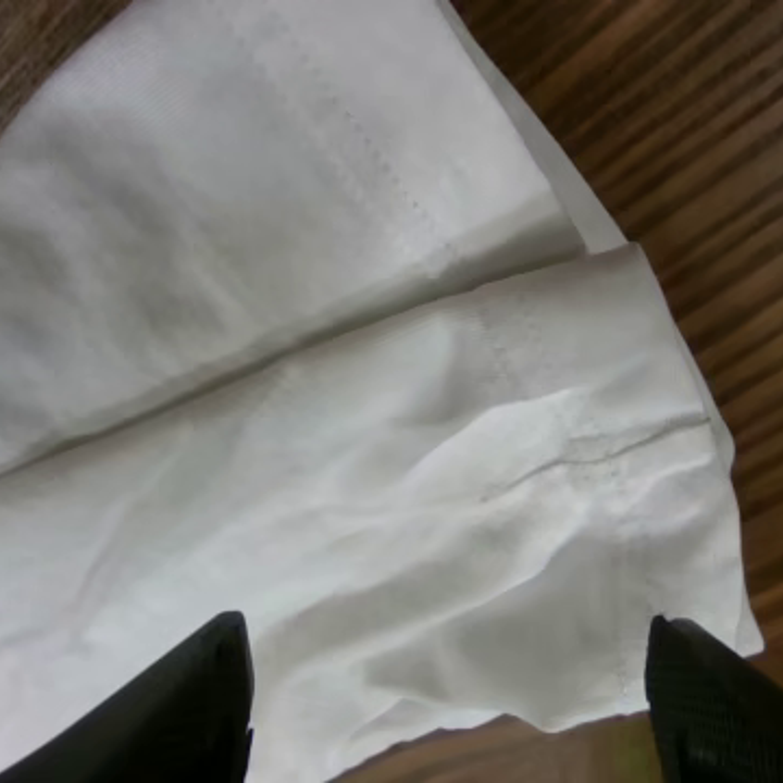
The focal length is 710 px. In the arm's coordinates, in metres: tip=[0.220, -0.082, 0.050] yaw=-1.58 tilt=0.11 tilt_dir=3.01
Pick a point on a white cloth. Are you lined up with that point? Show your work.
White cloth: at (420, 479)
Going straight down, the gripper lands at: (470, 429)
Error right in the image: about -0.011 m
Error up in the image: about -0.013 m
Image right, in the arm's axes = (cos(yaw), sin(yaw)) = (cos(-1.58), sin(-1.58)) = (-0.009, -1.000)
Image up, in the arm's axes = (-sin(yaw), cos(yaw)) = (1.000, -0.009)
Move = error right * image right + error up * image up = -0.011 * (-0.009, -1.000) + (-0.013) * (1.000, -0.009) = (-0.013, 0.011) m
New position = tip + move = (0.220, -0.082) + (-0.013, 0.011) = (0.207, -0.071) m
Length of the move = sqrt((-0.013)^2 + 0.011^2) = 0.017 m
Lined up (within 0.02 m)? 0.017 < 0.02, so yes
